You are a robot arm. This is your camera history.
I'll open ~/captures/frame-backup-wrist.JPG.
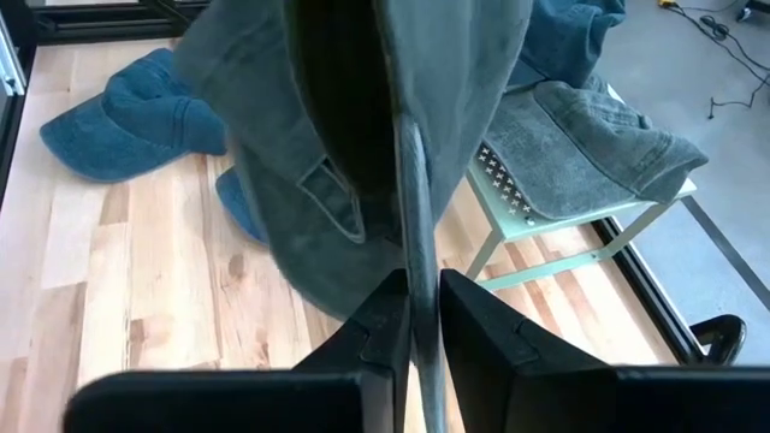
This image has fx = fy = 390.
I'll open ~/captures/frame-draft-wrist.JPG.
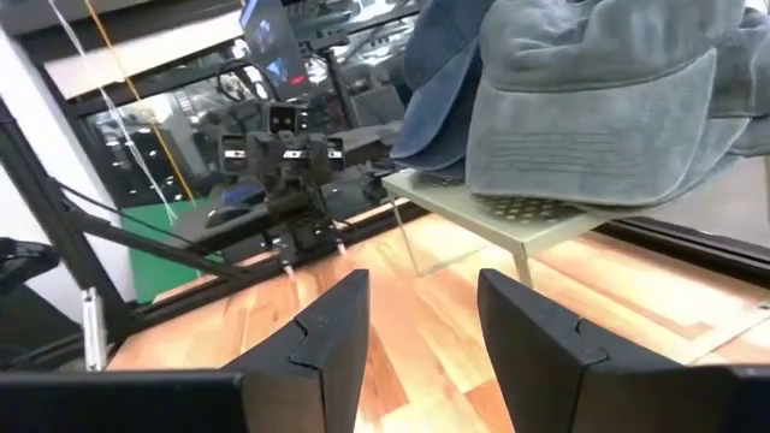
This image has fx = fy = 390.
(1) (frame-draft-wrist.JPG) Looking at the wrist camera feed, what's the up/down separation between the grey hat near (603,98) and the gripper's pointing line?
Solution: up by 40 millimeters
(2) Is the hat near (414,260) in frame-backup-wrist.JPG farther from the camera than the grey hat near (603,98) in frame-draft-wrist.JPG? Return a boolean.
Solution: false
